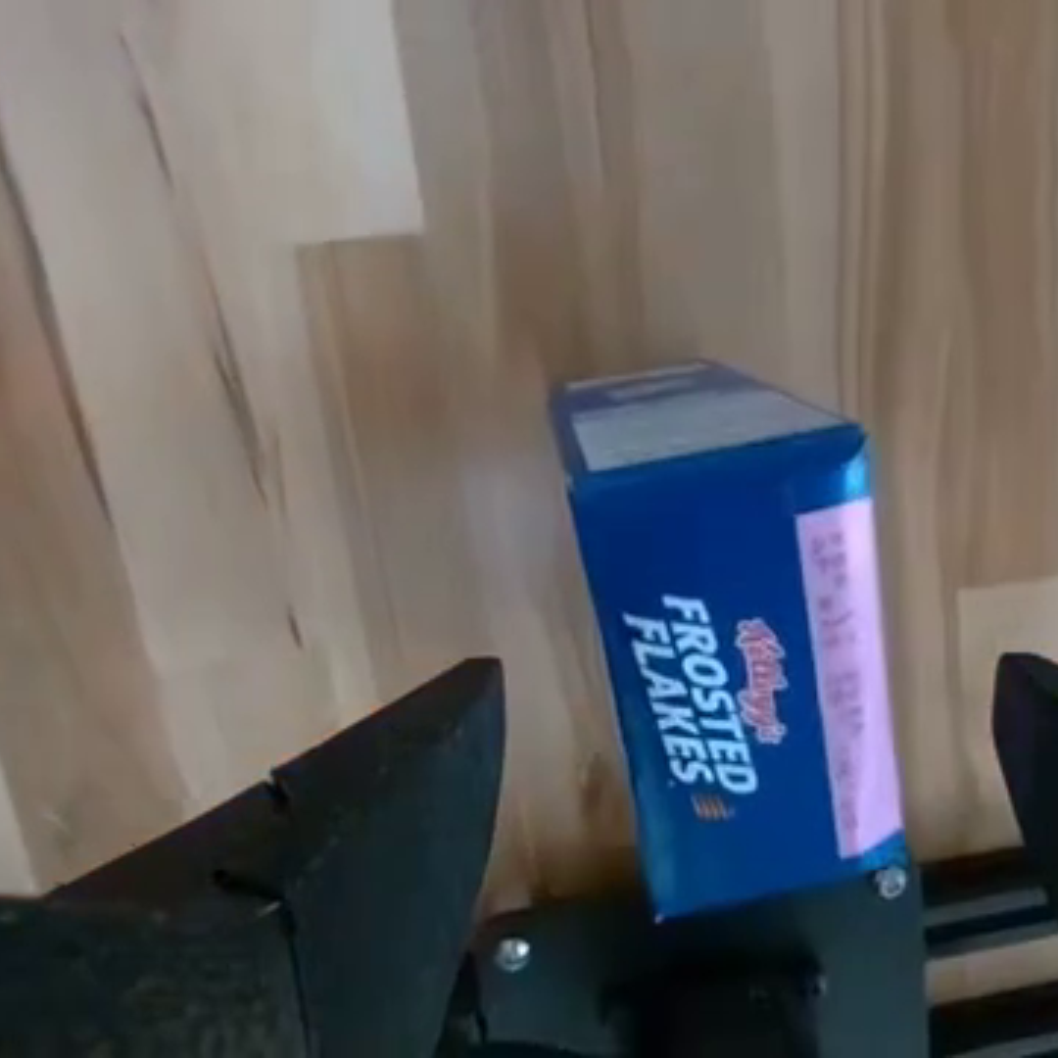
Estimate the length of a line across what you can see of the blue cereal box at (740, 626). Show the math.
Real span ≈ 3.9 cm
Endpoints: (606, 653), (877, 599)
Apparent span = √((877 − 606)² + (653 − 599)²) = 276 px
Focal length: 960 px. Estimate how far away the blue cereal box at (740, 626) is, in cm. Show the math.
Distance from the camera = focal length × real span ÷ apparent span = 960 × 3.9 ÷ 276 = 13.6 cm
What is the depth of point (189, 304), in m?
0.23
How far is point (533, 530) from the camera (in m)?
0.25
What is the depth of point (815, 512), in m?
0.13
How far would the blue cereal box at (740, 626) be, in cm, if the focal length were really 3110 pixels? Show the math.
Distance from the camera = focal length × real span ÷ apparent span = 3110 × 3.9 ÷ 276 = 43.9 cm
